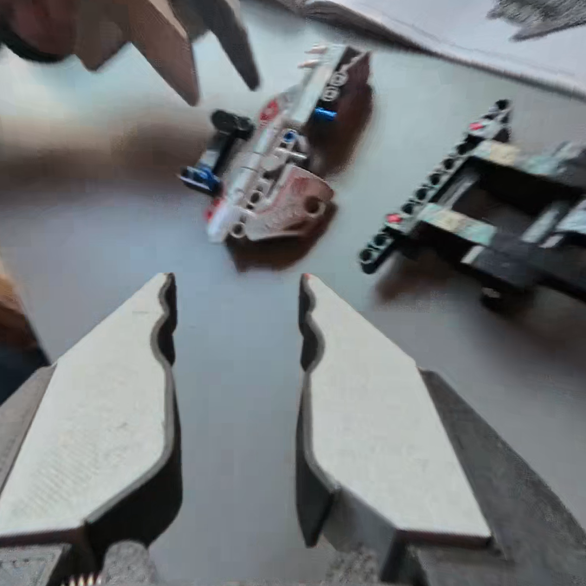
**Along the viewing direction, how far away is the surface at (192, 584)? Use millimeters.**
146 millimeters.

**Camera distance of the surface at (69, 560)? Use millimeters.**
55 millimeters.

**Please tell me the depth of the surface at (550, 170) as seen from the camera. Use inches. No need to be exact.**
6 inches.

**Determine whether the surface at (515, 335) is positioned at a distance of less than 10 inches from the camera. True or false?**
True.

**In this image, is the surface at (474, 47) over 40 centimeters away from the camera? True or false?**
False.

